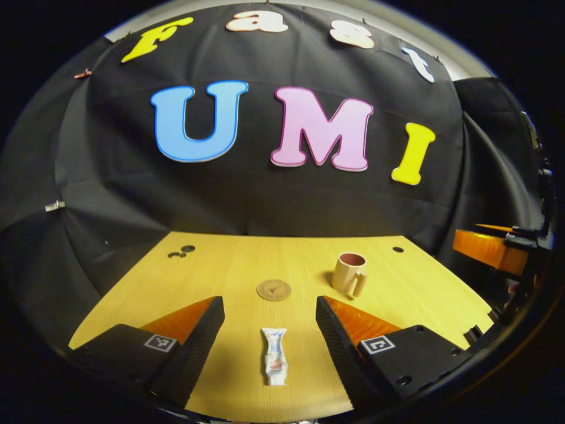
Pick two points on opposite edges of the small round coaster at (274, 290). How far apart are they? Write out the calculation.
Actual size ≈ 8.8 cm
Edge pixels: (256, 290), (291, 290)
Size in pixels = 291 - 256 = 35 px
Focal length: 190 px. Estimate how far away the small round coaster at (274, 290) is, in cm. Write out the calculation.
Distance = focal length × actual size / size in pixels = 190 × 8.8 / 35 = 47.8 cm
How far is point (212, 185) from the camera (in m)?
0.622
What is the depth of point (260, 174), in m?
0.615
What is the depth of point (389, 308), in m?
0.343
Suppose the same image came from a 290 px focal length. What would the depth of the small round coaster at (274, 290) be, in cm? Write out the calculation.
Distance = focal length × actual size / size in pixels = 290 × 8.8 / 35 = 72.9 cm
